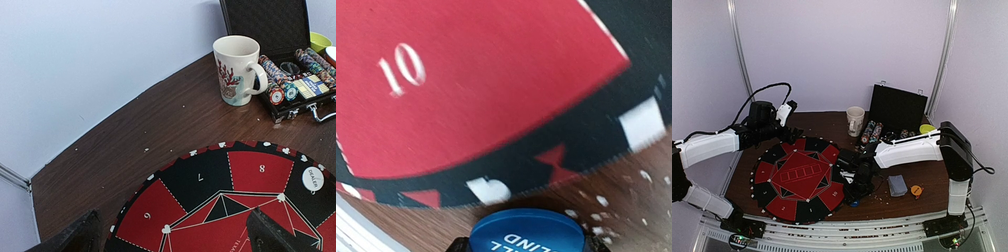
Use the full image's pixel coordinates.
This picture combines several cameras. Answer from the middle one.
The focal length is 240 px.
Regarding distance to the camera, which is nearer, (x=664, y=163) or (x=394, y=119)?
(x=664, y=163)

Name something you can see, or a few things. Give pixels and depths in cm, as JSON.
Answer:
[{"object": "blue small-blind disc", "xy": [528, 239], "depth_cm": 8.6}, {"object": "round mat", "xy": [470, 59], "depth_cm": 6.7}]

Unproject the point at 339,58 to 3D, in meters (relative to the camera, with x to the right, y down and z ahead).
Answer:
(-0.070, -0.028, 0.083)

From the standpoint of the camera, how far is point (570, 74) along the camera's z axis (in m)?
0.061

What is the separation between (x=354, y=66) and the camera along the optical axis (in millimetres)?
82

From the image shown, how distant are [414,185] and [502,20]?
0.077 meters

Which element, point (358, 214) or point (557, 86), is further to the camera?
point (358, 214)

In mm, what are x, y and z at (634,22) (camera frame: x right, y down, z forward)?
(33, -26, 50)

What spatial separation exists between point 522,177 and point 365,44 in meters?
0.075

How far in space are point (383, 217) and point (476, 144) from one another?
95mm

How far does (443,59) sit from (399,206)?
0.082 metres

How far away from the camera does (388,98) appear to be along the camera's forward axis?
0.272 feet

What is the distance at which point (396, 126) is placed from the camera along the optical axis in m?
0.087

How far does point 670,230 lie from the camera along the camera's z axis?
0.077 meters

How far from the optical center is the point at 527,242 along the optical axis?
87 millimetres

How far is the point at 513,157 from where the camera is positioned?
78 mm

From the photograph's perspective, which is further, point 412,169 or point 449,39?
point 412,169

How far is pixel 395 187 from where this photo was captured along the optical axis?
0.105 metres
